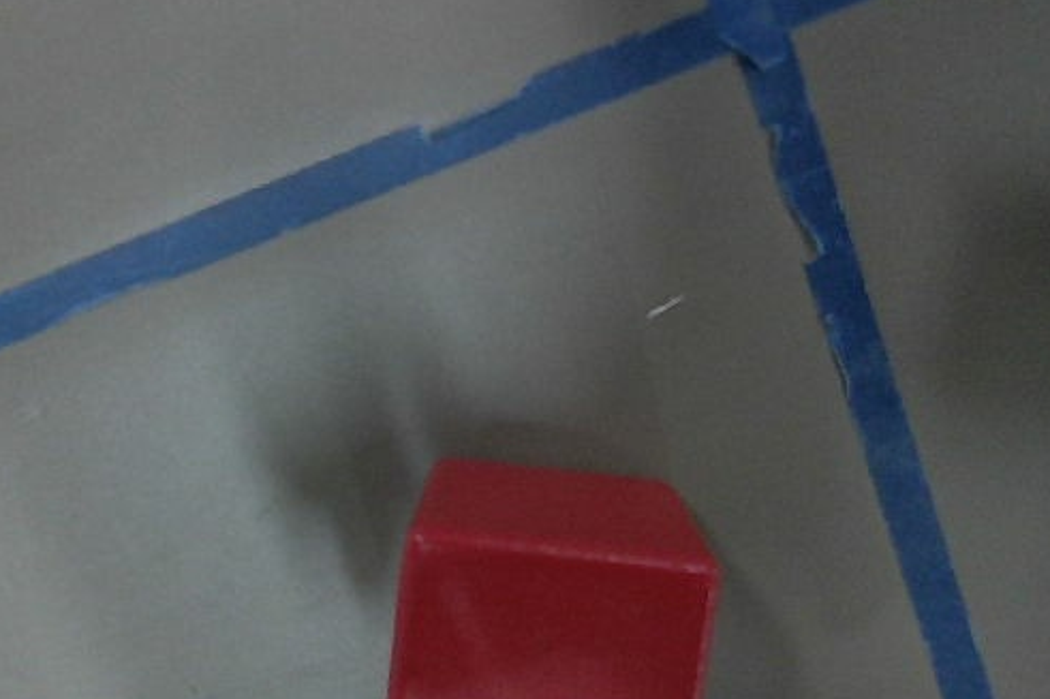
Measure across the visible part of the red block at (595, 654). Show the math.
Real size ≈ 4.8 cm
Edge pixels: (397, 630), (704, 668)
Size in the image = √((704 - 397)² + (668 - 630)²) = 309 px
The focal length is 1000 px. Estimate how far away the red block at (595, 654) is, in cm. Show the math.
Depth = focal length × real size / size in the image = 1000 × 4.8 / 309 = 15.5 cm
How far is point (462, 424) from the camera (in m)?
0.20
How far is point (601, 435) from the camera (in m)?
0.20
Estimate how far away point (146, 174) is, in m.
0.19
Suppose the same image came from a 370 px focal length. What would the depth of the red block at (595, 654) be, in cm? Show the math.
Depth = focal length × real size / size in the image = 370 × 4.8 / 309 = 5.7 cm
